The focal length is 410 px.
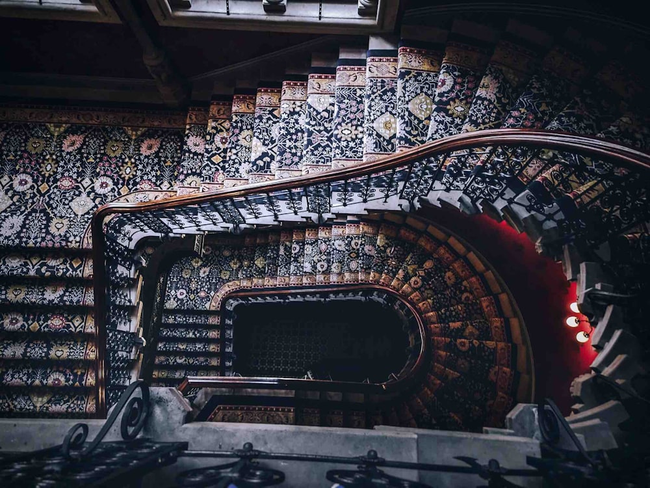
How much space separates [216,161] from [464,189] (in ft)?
9.60

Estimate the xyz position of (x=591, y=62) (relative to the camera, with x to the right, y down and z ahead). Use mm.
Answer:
(2314, -1576, 3553)

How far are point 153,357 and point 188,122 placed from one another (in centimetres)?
315

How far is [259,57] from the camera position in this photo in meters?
5.07

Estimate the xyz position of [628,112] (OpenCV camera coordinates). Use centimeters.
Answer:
(231, -100, 312)

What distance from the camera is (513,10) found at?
13.5 ft

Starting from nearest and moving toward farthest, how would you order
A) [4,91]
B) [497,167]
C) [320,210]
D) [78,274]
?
[497,167] < [320,210] < [78,274] < [4,91]

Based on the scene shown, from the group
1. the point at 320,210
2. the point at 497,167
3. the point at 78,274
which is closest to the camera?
the point at 497,167

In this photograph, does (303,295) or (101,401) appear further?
(303,295)

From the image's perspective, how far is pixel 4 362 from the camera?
4273mm

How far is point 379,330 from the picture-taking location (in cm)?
674

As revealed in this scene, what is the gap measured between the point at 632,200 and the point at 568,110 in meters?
0.96

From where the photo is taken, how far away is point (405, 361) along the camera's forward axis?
6.38 meters

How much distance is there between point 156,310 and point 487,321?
4279 millimetres

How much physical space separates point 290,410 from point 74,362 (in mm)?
2578

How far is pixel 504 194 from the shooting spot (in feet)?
10.2

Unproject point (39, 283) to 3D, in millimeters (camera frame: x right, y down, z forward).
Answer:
(-3114, 429, 4465)

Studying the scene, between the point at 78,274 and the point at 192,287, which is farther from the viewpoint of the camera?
the point at 192,287

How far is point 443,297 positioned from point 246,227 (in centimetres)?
266

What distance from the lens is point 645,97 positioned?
124 inches

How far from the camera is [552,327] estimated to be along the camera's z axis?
408 centimetres

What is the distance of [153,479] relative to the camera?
1.99 metres

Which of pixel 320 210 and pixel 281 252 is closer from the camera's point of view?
pixel 320 210
